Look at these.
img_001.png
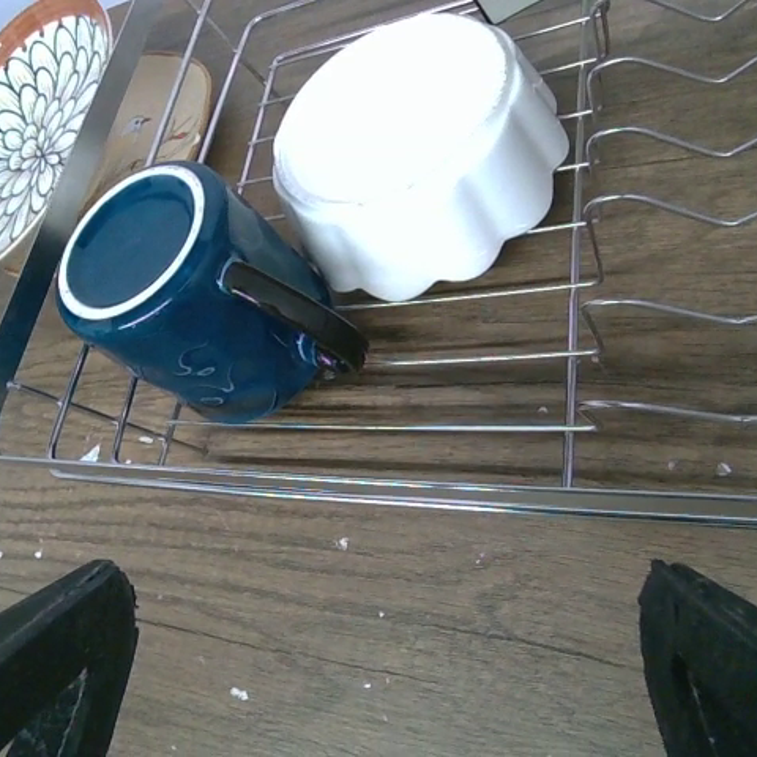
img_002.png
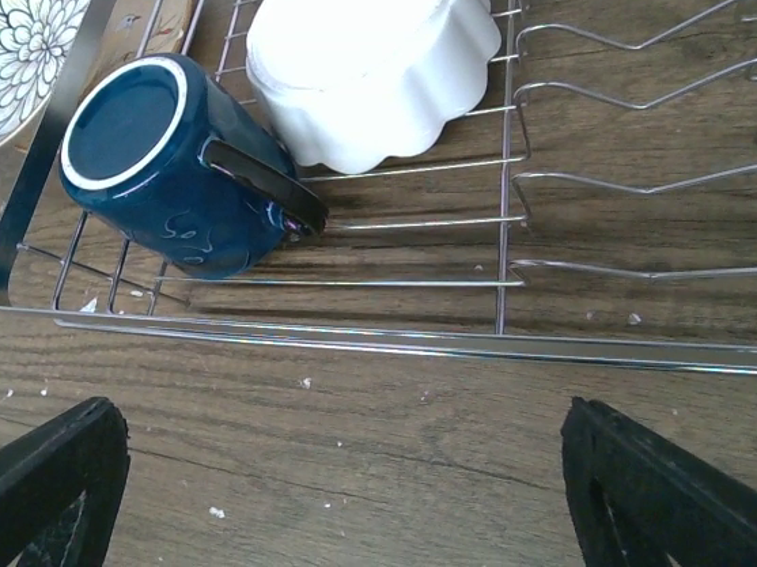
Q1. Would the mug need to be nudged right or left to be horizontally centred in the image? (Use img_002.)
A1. Right.

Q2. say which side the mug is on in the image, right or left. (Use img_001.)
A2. Left.

